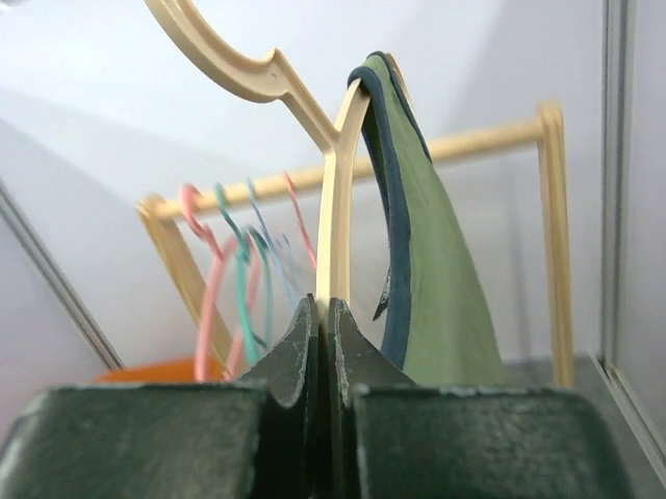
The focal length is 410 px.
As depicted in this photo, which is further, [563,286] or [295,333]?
[563,286]

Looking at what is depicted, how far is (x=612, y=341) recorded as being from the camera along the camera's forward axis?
0.803 meters

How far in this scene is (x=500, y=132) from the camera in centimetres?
42.4

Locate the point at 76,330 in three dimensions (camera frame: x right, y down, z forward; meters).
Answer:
(-0.655, 0.205, 1.035)

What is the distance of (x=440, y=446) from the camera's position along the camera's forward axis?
0.032 meters

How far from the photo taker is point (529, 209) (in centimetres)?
72.9

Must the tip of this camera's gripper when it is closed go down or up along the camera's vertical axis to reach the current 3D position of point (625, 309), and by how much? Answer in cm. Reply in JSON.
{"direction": "down", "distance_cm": 8.8}

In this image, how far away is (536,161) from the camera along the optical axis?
0.688 m

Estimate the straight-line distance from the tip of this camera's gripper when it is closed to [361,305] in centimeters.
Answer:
75.2

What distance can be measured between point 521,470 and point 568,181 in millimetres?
784

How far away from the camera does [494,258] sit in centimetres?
78.5

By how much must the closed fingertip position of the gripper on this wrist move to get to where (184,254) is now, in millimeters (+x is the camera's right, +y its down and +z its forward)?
(-223, -15, 475)

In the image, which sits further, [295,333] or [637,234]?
[637,234]

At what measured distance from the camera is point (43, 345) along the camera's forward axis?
0.948 metres

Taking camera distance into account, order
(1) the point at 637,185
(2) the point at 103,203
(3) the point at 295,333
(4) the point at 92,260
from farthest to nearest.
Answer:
(4) the point at 92,260 → (2) the point at 103,203 → (1) the point at 637,185 → (3) the point at 295,333

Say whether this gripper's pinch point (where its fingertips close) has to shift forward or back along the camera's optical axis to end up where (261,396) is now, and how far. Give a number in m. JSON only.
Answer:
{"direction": "back", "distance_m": 0.113}

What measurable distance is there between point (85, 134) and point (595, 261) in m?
1.022

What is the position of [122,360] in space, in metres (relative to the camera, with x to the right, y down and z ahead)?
(-0.577, 0.303, 1.114)

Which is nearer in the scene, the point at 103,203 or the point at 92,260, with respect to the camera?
the point at 103,203

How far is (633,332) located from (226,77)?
0.849 m

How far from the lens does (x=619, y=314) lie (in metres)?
0.768

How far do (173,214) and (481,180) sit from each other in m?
0.516

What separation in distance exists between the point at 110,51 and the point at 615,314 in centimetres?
106.1

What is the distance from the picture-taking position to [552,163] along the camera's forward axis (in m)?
0.414

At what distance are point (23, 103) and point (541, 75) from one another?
37.59 inches

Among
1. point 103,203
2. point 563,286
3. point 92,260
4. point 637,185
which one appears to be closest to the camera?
point 563,286

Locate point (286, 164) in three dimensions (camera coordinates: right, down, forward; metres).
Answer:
(-0.085, -0.163, 0.772)
